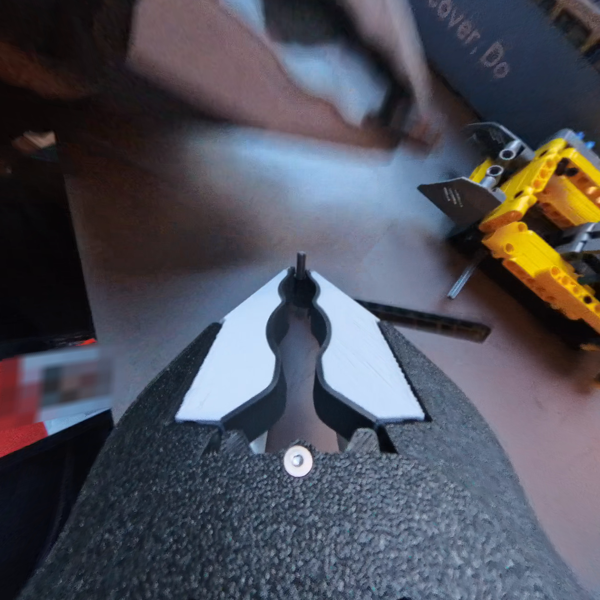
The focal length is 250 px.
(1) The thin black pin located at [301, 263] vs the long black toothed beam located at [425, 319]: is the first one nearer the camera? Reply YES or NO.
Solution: YES.
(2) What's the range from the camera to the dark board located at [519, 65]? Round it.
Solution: Roughly 0.15 m.
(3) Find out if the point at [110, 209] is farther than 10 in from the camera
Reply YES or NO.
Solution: NO.
